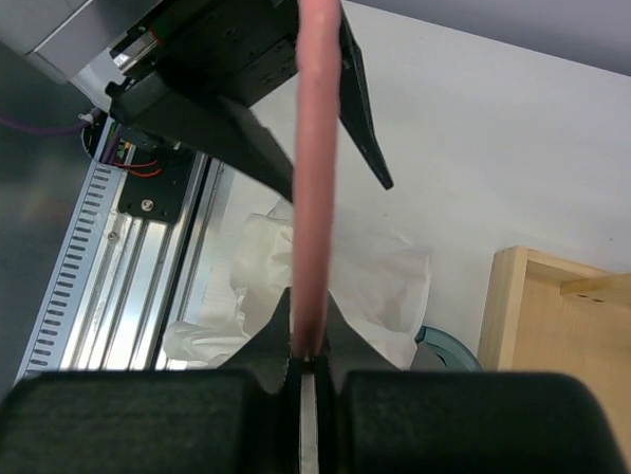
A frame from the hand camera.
How far would I have to move to get from the spot at (135,201) to the spot at (450,320) in a straight line in centimeters?
Answer:
41.0 cm
Between the spot at (472,189) and the spot at (276,352), how far is it in centimeters?
Answer:
52.5 cm
Which one is more distant from the lens: the spot at (71,139) or the spot at (276,352)?
Answer:
the spot at (71,139)
I want to know how far the spot at (450,320) is from the camera. Measure in centimeters.
Answer:
51.3 cm
What's the as-the-crow-flies distance from the spot at (71,139) to the spot at (222,20) in centimeters?
Answer:
45.2 cm
What's the camera-distance offset of the spot at (113,210) beyond the spot at (222,20) in centimeters?
Answer:
34.6 cm
distance from camera to the spot at (472,189) in centimeters?
Answer:
55.6 cm
